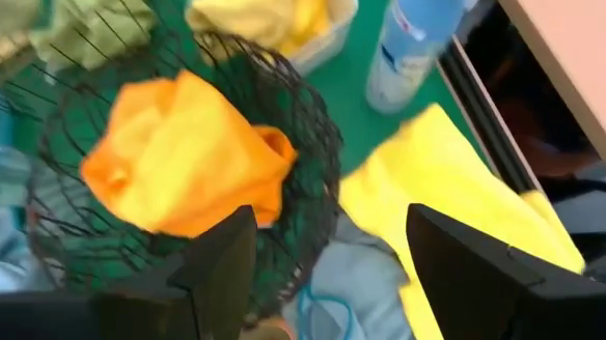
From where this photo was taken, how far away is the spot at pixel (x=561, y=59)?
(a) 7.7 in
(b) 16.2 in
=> (b)
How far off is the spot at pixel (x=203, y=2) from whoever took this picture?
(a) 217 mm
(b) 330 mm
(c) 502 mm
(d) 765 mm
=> (b)
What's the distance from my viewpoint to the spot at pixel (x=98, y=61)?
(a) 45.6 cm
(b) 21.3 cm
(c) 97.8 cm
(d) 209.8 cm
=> (a)
